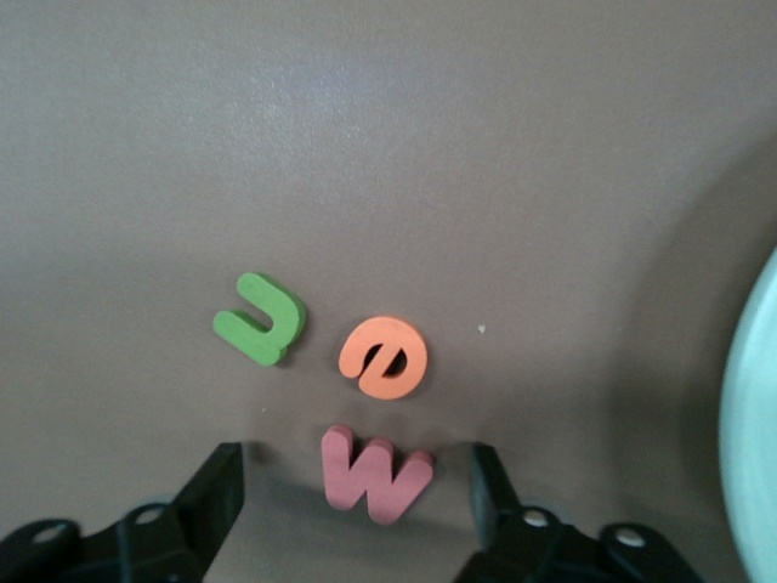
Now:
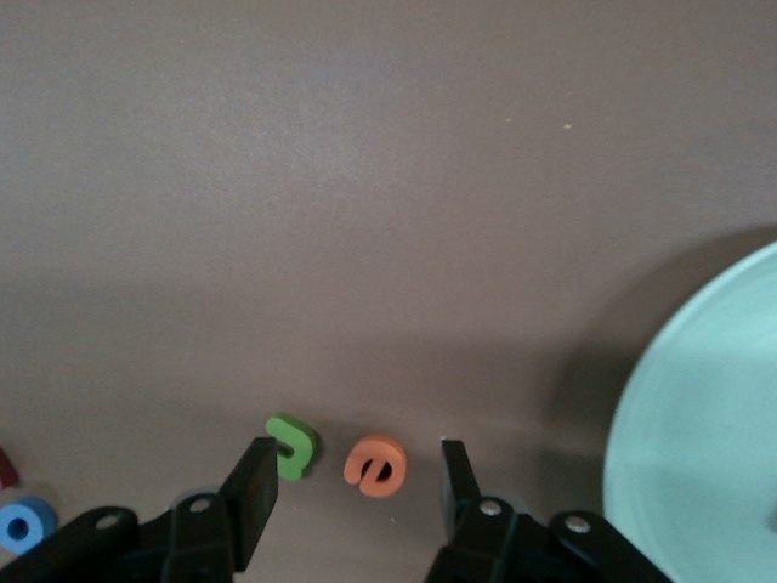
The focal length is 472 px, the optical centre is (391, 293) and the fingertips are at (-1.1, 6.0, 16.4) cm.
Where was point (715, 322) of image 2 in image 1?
out of view
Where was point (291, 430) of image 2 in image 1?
[272, 292]
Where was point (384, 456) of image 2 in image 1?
[398, 341]
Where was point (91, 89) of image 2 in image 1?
out of view
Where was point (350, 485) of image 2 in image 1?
[346, 379]
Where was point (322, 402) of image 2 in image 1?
[312, 268]
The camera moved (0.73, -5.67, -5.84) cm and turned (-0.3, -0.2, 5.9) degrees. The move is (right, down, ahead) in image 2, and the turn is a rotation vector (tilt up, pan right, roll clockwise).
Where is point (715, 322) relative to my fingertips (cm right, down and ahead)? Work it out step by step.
Match in image 1: out of view, so can't triangulate
Depth: about 18.0 cm
Right of the camera = (x - centre x) * depth / focal length = (715 - 391) * 18.0 / 472 = 12.4 cm
Down from the camera = (y - centre y) * depth / focal length = (322 - 293) * 18.0 / 472 = 1.1 cm
Offset = (right, down, depth) - fingertips = (12.4, 1.1, 18.0) - (-1.1, 6.0, 16.4) = (13.5, -4.9, 1.6) cm
Would the fingertips close on that exact spot? no
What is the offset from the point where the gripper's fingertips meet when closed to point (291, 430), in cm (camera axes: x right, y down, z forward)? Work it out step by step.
Match in image 1: (272, 292)
Lens distortion: small
Without the rotation = (272, 292) rotated by (0.3, 0.2, -5.9) degrees = (274, 302)
Shift in y = 302 - 430 = -128 px
Pixels from centre = 302 - 293 = 9 px
Depth = (focal length * move down - pixels from centre * move ahead) / shift = (472 * (-5.67) - 9 * (-5.84)) / (-128) = (-2676.24 - (-52.56)) / (-128) = -2623.68 / (-128) = 20.5 cm
Right of the camera = (x - centre x) * depth / focal length = (291 - 391) * 20.5 / 472 = -4.3 cm
Down from the camera = (y - centre y) * depth / focal length = (430 - 293) * 20.5 / 472 = 6.0 cm
Offset = (right, down, depth) - fingertips = (-4.3, 6.0, 20.5) - (-1.1, 6.0, 16.4) = (-3.2, 0.0, 4.1) cm
Would the fingertips close on that exact spot? no
